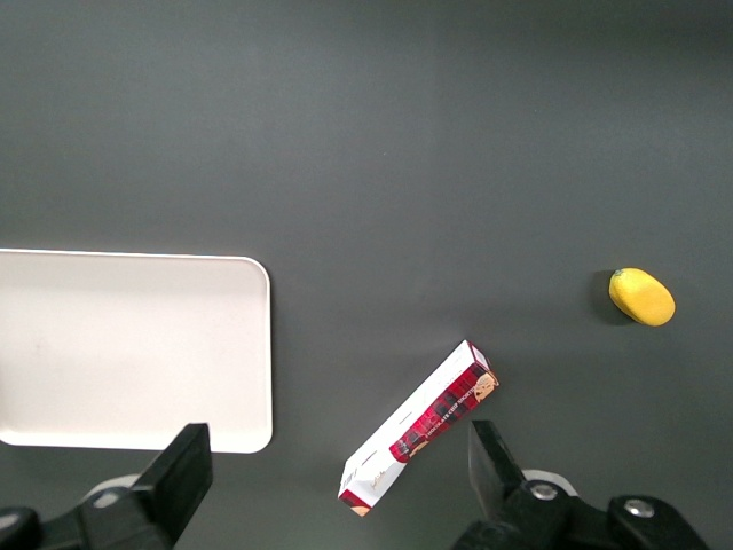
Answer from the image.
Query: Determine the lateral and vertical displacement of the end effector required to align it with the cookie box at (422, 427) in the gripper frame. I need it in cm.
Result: The offset is 7.4 centimeters right and 17.1 centimeters down.
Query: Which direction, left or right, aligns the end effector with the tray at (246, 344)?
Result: From what I can see, left.
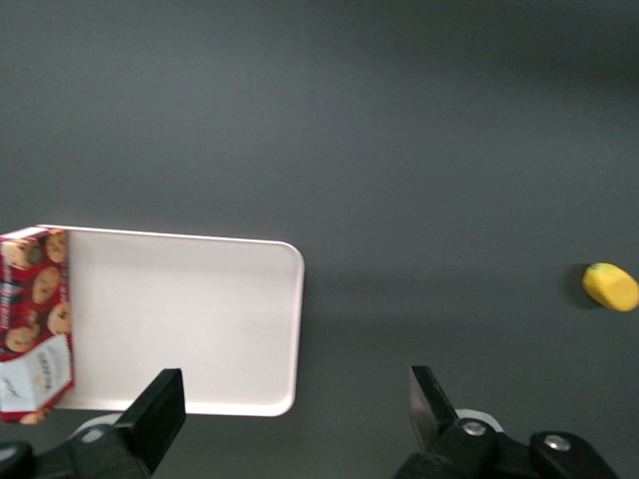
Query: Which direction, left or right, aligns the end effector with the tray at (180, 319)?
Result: From what I can see, left.
